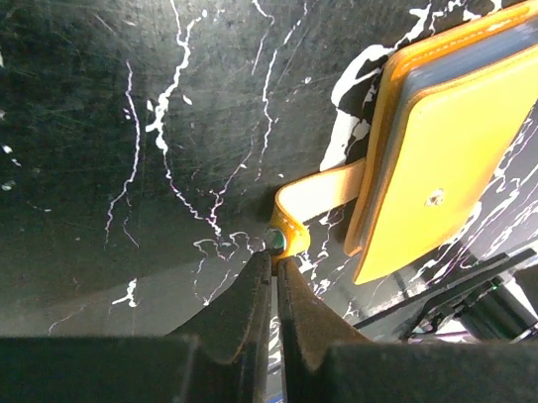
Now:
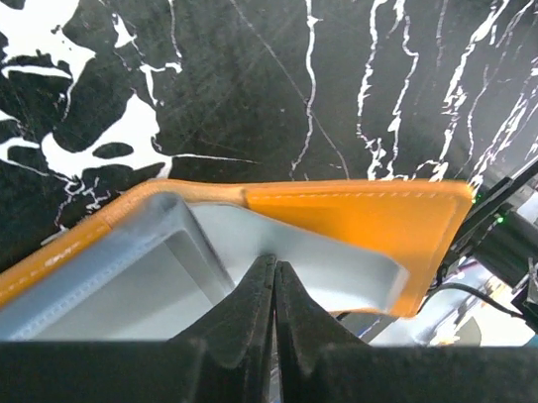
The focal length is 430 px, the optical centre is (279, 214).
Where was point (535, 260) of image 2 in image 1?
[521, 333]
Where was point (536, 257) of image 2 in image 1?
[521, 329]
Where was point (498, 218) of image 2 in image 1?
[493, 286]
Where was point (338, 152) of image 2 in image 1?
hidden
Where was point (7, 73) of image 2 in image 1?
out of view
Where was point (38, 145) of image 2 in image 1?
out of view
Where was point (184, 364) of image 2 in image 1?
on the gripper
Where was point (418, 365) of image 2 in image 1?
on the gripper
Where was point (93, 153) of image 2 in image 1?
out of view
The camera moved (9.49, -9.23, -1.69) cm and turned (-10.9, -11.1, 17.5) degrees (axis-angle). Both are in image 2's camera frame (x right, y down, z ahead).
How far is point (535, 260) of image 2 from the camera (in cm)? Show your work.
Same point in image 1: (521, 333)
Lens distortion: small
Corrected for the turn = (521, 333) rotated by (10.9, 11.1, -17.5) degrees = (655, 160)
Parallax in x = 655 - 535 = 120 px
Pixels from centre = 655 - 279 = 376 px
Depth = (focal length * move right - pixels from centre * move ahead) / parallax = (430 * 9.49 - 376 * (-1.69)) / 120 = (4080.7 - (-635.44)) / 120 = 4716.14 / 120 = 39.3 cm
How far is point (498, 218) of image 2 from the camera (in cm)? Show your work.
Same point in image 1: (493, 286)
Lens distortion: small
Corrected for the turn = (493, 286) rotated by (10.9, 11.1, -17.5) degrees = (610, 118)
Parallax in x = 610 - 498 = 112 px
Pixels from centre = 610 - 279 = 331 px
Depth = (focal length * move right - pixels from centre * move ahead) / parallax = (430 * 9.49 - 331 * (-1.69)) / 112 = (4080.7 - (-559.39)) / 112 = 4640.09 / 112 = 41.4 cm
